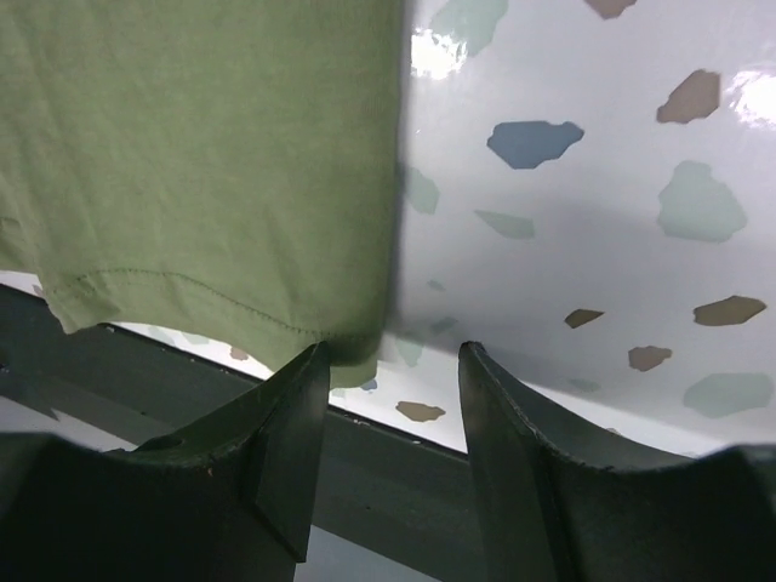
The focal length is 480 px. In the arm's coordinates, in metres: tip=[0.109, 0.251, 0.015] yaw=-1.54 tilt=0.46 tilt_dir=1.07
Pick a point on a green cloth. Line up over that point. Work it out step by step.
Green cloth: pixel (198, 148)
Where the gripper would land: (404, 337)
Error right in the picture ≈ -0.058 m
Error up in the picture ≈ 0.058 m
Picture right, in the arm's axes = (cos(yaw), sin(yaw)) = (cos(-1.54), sin(-1.54)) = (0.031, -1.000)
Picture up, in the arm's axes = (-sin(yaw), cos(yaw)) = (1.000, 0.031)
Move = error right * picture right + error up * picture up = -0.058 * (0.031, -1.000) + 0.058 * (1.000, 0.031) = (0.056, 0.060) m
Target = tip + move = (0.109, 0.251) + (0.056, 0.060) = (0.165, 0.311) m
Distance to move = sqrt(0.056^2 + 0.060^2) = 0.082 m
Lined up already (within 0.02 m)? 0.082 >= 0.02, so no
